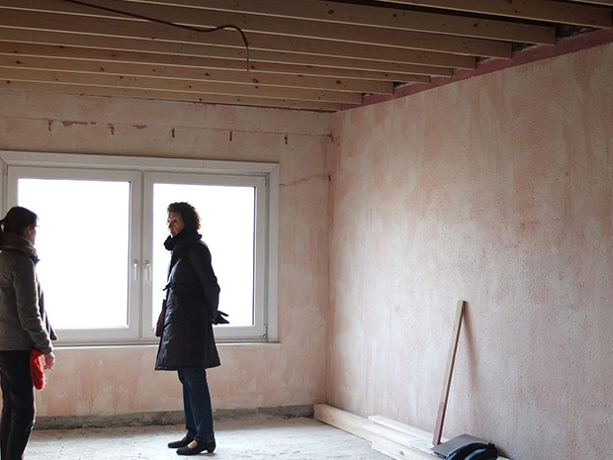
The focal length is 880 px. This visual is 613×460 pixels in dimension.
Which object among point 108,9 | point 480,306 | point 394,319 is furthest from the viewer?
point 394,319

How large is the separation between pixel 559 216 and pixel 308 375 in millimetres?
2921

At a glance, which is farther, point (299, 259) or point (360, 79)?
point (299, 259)

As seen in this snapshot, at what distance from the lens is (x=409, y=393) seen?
18.6ft

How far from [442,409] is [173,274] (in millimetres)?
1805

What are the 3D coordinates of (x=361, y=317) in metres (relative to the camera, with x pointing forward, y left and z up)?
(6.35, -0.40, -0.63)

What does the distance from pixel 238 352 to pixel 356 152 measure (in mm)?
1718

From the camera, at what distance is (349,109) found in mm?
6561

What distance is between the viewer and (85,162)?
20.1 ft

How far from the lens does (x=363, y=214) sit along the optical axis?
20.8ft

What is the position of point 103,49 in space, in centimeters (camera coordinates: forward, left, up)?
(481, 112, 99)

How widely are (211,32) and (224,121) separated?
2.15 metres

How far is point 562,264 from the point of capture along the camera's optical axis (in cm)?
432

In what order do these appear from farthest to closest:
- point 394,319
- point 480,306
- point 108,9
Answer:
point 394,319, point 480,306, point 108,9

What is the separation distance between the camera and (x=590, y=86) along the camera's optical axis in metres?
4.20

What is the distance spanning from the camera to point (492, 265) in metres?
4.86

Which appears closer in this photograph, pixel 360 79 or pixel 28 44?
pixel 28 44

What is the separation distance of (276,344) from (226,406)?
588mm

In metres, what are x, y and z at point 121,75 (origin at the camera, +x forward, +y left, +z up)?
(5.38, 1.14, 0.94)

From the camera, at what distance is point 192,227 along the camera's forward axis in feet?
17.7

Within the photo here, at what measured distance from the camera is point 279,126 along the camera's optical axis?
21.9ft

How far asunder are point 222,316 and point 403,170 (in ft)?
4.97

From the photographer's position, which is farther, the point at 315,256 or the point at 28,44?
the point at 315,256
